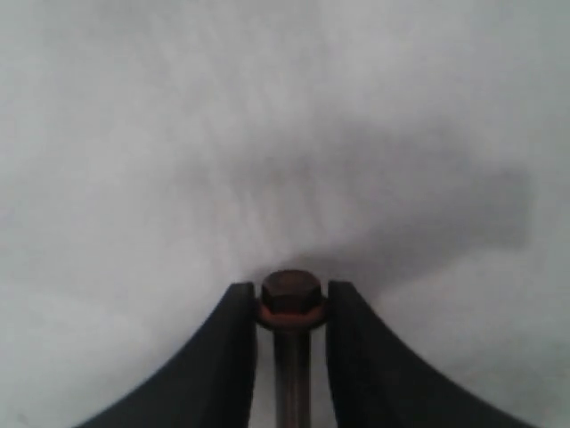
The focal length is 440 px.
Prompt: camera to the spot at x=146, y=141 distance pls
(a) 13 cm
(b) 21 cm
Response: (a)

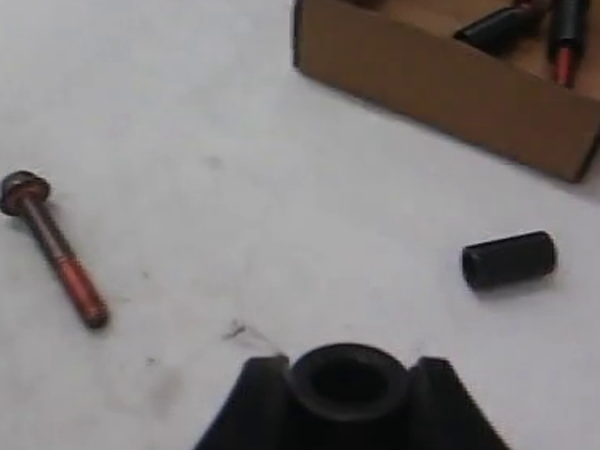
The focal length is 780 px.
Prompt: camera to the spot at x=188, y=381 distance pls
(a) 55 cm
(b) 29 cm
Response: (b)

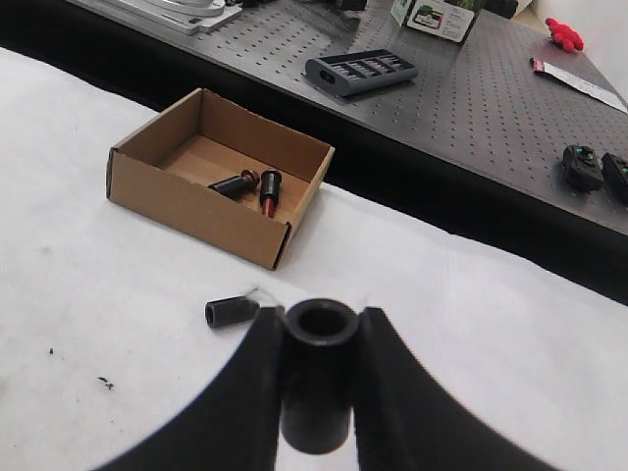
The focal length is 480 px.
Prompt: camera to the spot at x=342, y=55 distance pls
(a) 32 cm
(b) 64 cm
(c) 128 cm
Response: (b)

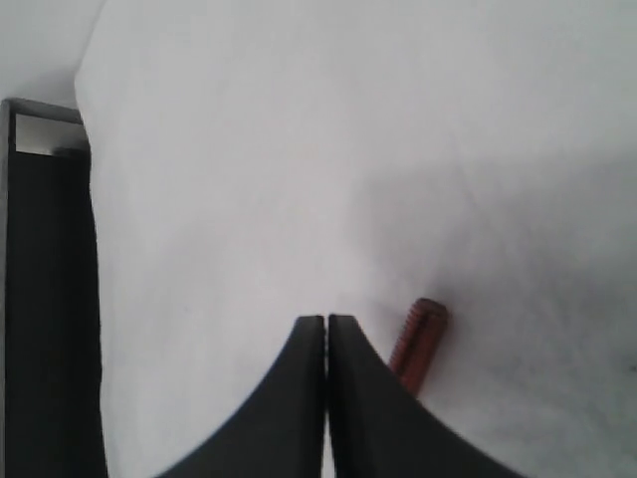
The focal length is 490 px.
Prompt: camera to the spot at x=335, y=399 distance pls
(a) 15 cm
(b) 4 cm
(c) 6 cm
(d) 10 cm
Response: (d)

